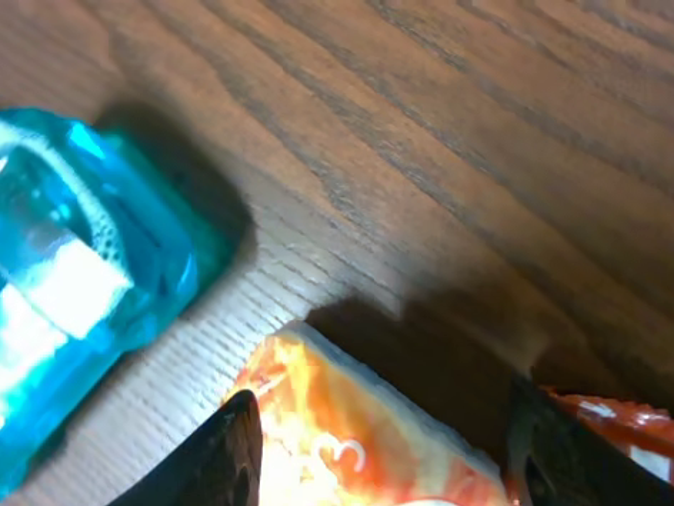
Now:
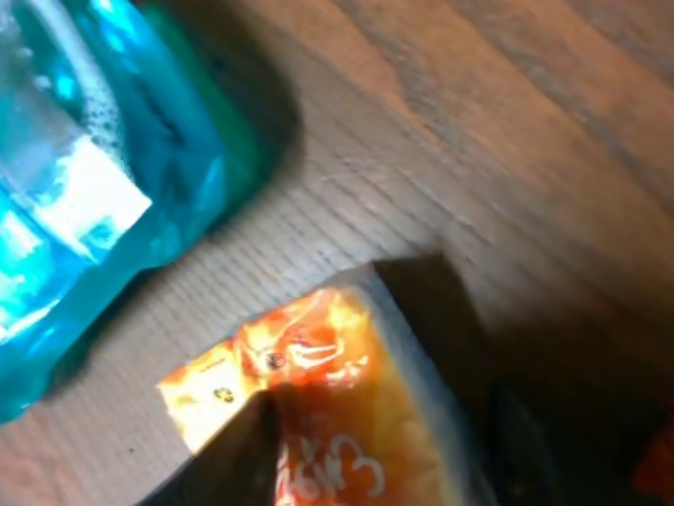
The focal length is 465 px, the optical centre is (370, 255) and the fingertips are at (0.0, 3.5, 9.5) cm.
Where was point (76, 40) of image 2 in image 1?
[73, 177]
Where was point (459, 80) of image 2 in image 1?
[367, 186]
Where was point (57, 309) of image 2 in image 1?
[55, 394]
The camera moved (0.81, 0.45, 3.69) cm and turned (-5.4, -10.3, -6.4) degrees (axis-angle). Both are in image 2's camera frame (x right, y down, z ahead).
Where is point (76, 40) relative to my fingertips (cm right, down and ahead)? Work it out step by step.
Same point in image 1: (73, 177)
Lens distortion: small
With the camera's turn undone = (73, 177) rotated by (5.4, 10.3, 6.4) degrees = (186, 114)
Parallax in x = 186 - 76 = 110 px
Pixels from centre = 186 - 370 = -184 px
Depth = (focal length * move right - pixels from centre * move ahead) / parallax = (465 * 0.81 - (-184) * 3.69) / 110 = (376.65 - (-678.96)) / 110 = 1055.61 / 110 = 9.6 cm
Right of the camera = (x - centre x) * depth / focal length = (76 - 370) * 9.6 / 465 = -6.1 cm
Down from the camera = (y - centre y) * depth / focal length = (40 - 255) * 9.6 / 465 = -4.4 cm
From the fingertips = (right, down, depth) - fingertips = (-6.1, -4.4, 9.6) - (0.0, 3.5, 9.5) = (-6.1, -7.9, 0.1) cm
Between the fingers? no
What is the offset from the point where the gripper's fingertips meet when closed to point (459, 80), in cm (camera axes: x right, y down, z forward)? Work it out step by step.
Same point in image 1: (367, 186)
Lens distortion: small
With the camera's turn undone = (367, 186) rotated by (5.4, 10.3, 6.4) degrees = (463, 144)
Parallax in y = 144 - 80 = 64 px
Pixels from centre = 144 - 255 = -111 px
Depth = (focal length * move down - pixels from centre * move ahead) / parallax = (465 * 0.45 - (-111) * 3.69) / 64 = (209.25 - (-409.59)) / 64 = 618.84 / 64 = 9.7 cm
Right of the camera = (x - centre x) * depth / focal length = (459 - 370) * 9.7 / 465 = 1.9 cm
Down from the camera = (y - centre y) * depth / focal length = (80 - 255) * 9.7 / 465 = -3.7 cm
From the fingertips = (right, down, depth) - fingertips = (1.9, -3.7, 9.7) - (0.0, 3.5, 9.5) = (1.9, -7.2, 0.2) cm
Between the fingers? no
